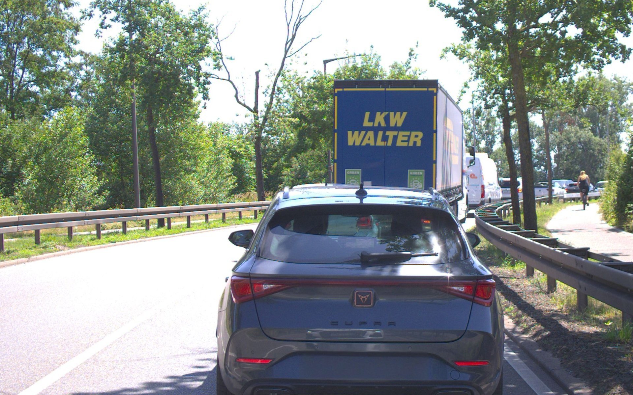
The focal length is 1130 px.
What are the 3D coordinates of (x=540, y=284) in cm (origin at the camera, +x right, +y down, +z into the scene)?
(292, 117, 1463)

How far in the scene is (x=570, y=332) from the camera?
32.8 feet

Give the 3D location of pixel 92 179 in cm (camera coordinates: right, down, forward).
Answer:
(-858, -52, 4371)

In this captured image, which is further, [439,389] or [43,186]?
[43,186]

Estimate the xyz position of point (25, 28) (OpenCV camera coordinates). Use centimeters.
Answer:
(-1491, -849, 5828)

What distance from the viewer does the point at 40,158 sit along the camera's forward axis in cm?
4881

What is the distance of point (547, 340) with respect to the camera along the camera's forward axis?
999cm

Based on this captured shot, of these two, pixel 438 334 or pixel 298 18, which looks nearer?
pixel 438 334

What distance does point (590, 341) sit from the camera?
940cm

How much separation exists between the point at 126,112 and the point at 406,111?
2447 centimetres

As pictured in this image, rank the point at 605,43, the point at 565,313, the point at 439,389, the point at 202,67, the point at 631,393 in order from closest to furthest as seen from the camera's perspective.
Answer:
the point at 439,389, the point at 631,393, the point at 565,313, the point at 605,43, the point at 202,67

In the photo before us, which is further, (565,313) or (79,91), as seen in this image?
(79,91)

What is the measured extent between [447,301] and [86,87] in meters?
55.4

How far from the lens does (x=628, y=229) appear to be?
98.1ft

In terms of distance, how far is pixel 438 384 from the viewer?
594 cm

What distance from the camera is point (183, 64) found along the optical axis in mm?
32871

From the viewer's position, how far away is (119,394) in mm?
7907

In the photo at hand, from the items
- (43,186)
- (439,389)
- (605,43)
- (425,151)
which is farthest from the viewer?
(43,186)

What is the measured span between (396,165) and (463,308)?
854 inches

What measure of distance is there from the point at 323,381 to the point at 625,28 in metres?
17.3

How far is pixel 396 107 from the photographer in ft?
90.5

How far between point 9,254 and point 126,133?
88.4 ft

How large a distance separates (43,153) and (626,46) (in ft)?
92.9
